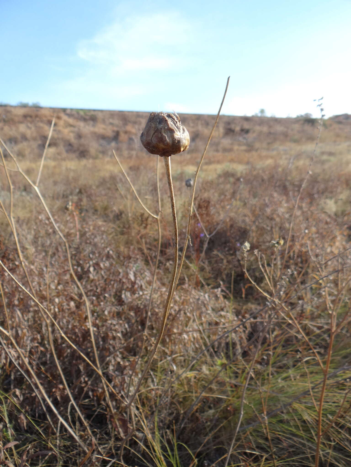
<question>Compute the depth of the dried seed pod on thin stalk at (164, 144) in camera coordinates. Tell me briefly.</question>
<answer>Depth: 189 mm.</answer>
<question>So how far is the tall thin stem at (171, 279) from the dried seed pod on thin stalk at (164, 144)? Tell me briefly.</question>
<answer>Best guess: 83 mm.</answer>
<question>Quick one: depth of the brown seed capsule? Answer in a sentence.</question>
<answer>It's roughly 188 mm from the lens.</answer>
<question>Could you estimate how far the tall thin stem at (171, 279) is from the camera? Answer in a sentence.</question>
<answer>I'd estimate 212 mm.</answer>
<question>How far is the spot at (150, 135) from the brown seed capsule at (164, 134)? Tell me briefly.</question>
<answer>9 mm or so.</answer>
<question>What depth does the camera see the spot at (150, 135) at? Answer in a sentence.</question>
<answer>I'd estimate 192 mm.</answer>
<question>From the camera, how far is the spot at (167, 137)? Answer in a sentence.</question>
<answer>The camera is 188 mm from the spot at (167, 137).</answer>
